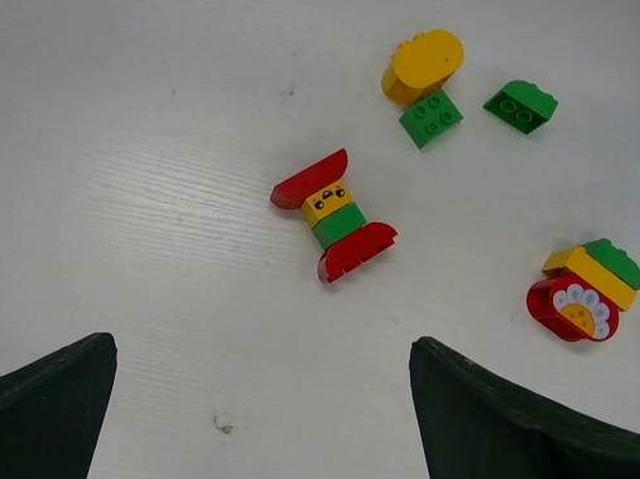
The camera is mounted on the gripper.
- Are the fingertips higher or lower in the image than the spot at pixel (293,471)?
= higher
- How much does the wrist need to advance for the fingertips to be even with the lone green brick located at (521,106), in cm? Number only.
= 29.8
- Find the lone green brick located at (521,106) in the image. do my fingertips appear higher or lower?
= lower
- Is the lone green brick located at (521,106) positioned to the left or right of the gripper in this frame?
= right
